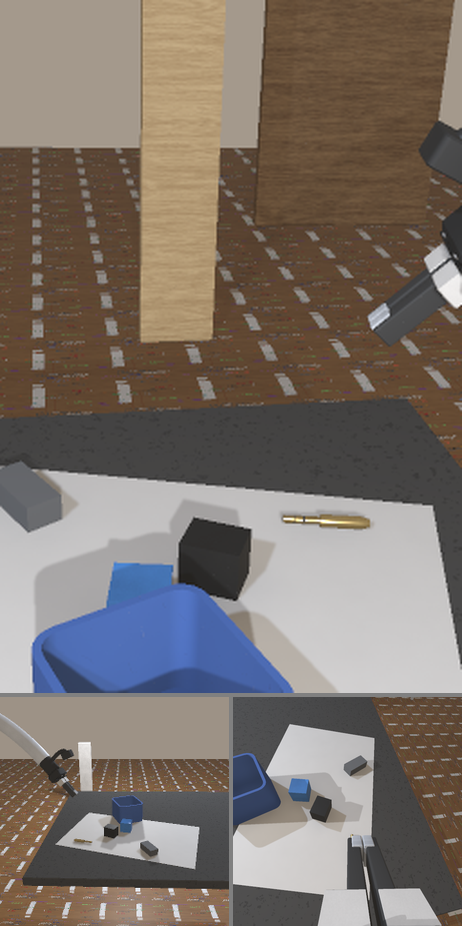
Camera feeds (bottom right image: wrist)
Operator: Estimate the distance that separates the bin at pixel x=249, y=782 and the spot at pixel x=414, y=845. Round it.
Robot: approximately 17 inches
Operator: Estimate the distance that separates the spot at pixel x=366, y=709 and the block at pixel x=321, y=808. Round it.
Robot: approximately 20 inches
Operator: Estimate the distance that separates the spot at pixel x=270, y=842 and the spot at pixel x=306, y=899. Round it.
Robot: approximately 5 inches
Operator: Estimate the distance that separates the spot at pixel x=441, y=721 and the spot at pixel x=297, y=762. Round it.
Robot: approximately 91 inches
Operator: hey which is further back, the block at pixel x=321, y=808 or the bin at pixel x=249, y=782
Robot: the bin
